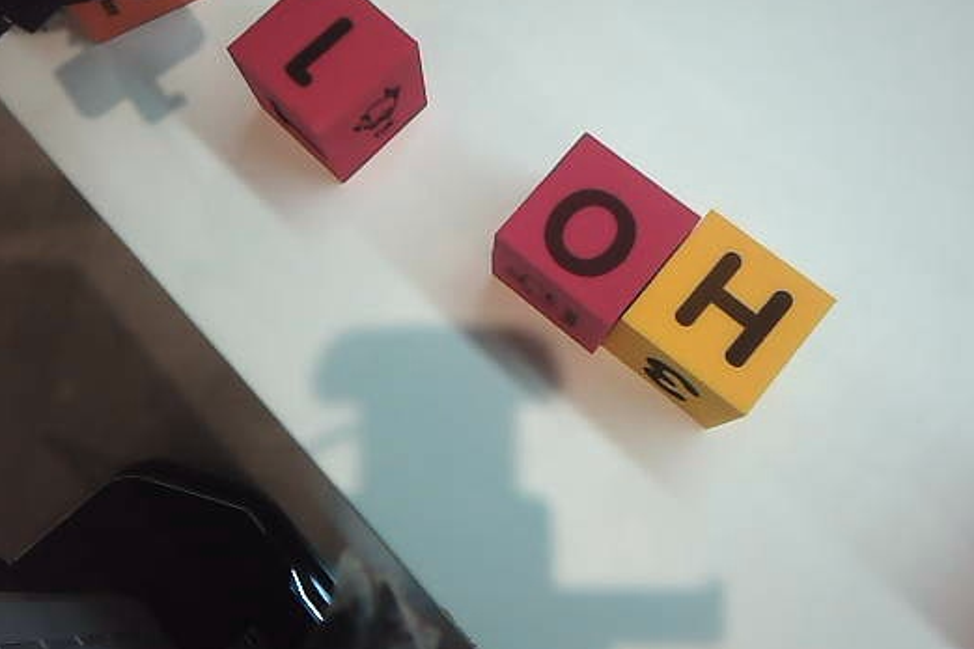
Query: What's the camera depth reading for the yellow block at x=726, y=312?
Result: Estimated at 10.9 in.
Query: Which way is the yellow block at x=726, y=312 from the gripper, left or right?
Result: Right for the yellow block at x=726, y=312.
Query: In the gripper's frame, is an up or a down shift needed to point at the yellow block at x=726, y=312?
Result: Move down.
